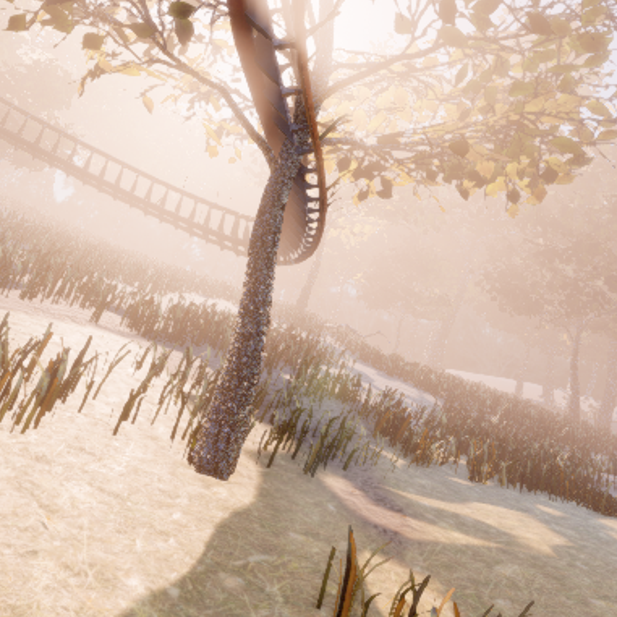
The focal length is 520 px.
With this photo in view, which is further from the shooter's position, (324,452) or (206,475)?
(324,452)

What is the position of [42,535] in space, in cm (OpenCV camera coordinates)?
(-292, 243, 641)

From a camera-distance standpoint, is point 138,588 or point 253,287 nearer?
point 138,588

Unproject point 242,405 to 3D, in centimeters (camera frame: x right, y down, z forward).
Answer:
(-116, 166, 985)

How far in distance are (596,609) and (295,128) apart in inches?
368

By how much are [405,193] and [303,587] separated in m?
37.1

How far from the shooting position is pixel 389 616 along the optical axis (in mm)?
6580

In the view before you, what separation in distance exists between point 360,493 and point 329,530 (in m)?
2.44

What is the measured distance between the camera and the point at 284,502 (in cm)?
964

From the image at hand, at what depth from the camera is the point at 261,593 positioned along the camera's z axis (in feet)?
22.2

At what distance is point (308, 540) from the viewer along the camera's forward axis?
858 cm

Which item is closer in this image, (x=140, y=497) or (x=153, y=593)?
(x=153, y=593)

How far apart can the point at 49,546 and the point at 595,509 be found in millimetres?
15491

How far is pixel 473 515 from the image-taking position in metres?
12.5

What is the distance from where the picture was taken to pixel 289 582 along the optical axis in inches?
284

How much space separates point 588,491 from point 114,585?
16762 mm

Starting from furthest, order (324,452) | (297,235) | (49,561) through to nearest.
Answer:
(297,235), (324,452), (49,561)

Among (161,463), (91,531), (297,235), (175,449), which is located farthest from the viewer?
(297,235)

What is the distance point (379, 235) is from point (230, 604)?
68368 mm

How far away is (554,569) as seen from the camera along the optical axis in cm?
1002

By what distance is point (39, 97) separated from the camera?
36.4 m

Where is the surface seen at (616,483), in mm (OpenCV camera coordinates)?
(14132, 7779, 24372)

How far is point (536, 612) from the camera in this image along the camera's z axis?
811 centimetres
